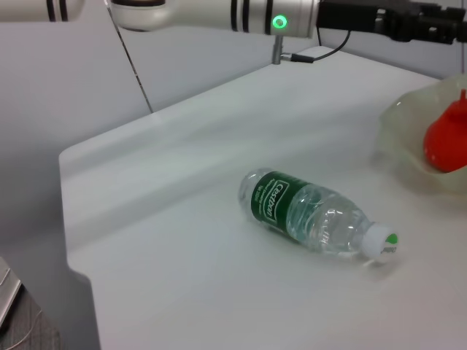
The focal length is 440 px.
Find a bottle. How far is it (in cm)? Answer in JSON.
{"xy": [307, 211], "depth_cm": 42.7}
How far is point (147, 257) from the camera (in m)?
0.517
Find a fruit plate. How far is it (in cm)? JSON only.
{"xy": [406, 120], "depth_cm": 54.2}
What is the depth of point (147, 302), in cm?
45.5
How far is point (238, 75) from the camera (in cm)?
95.9
